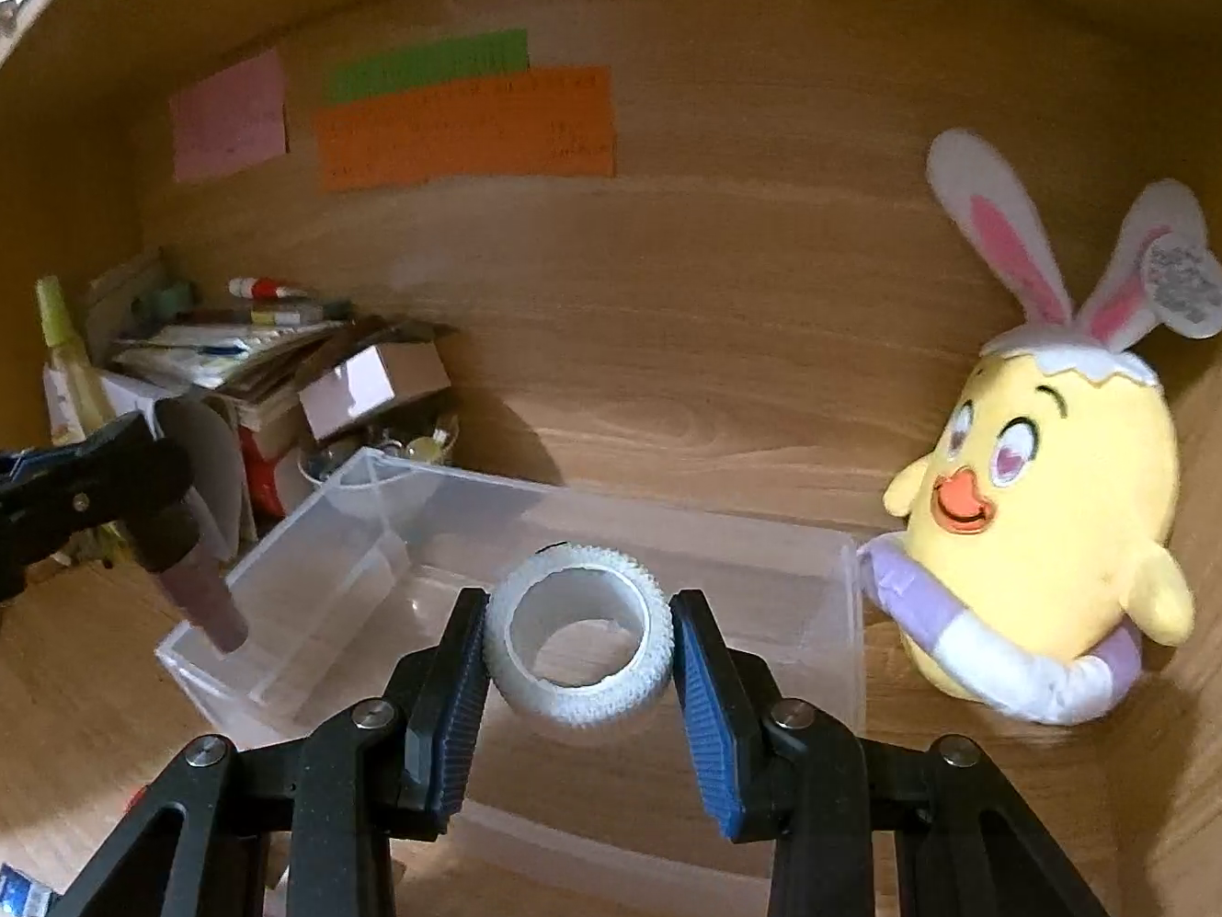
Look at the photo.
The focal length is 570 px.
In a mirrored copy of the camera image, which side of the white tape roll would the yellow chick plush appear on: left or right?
left
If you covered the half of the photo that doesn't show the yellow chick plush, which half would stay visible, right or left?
right
